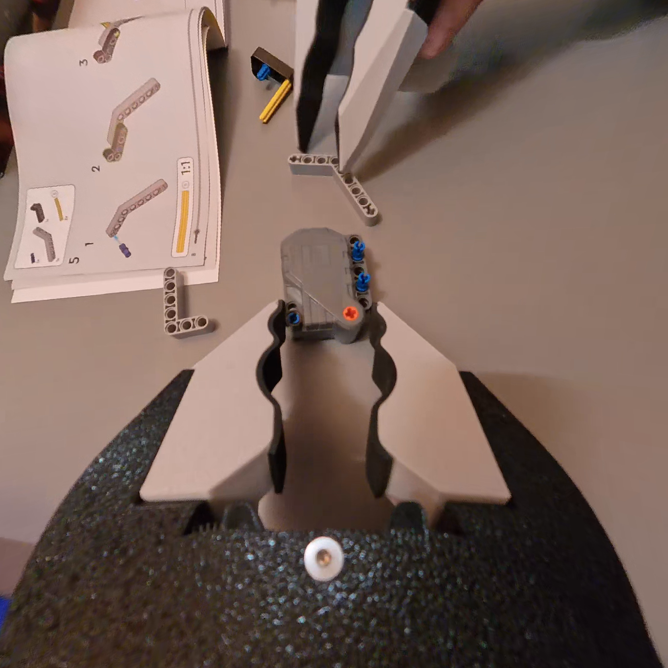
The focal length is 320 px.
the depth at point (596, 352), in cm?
14.5 cm

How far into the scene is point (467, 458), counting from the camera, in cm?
7.0 cm

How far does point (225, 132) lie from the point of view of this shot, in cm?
20.7 cm

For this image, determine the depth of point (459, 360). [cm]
15.0 cm

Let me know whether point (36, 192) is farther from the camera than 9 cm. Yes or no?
yes

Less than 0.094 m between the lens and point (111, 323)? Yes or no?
no

